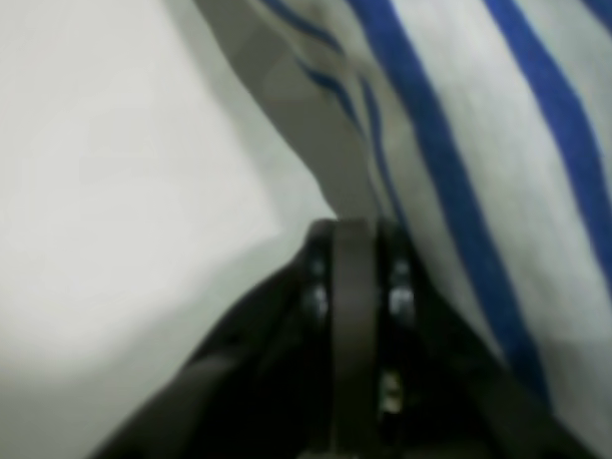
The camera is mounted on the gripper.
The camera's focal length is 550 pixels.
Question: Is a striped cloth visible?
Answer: Yes

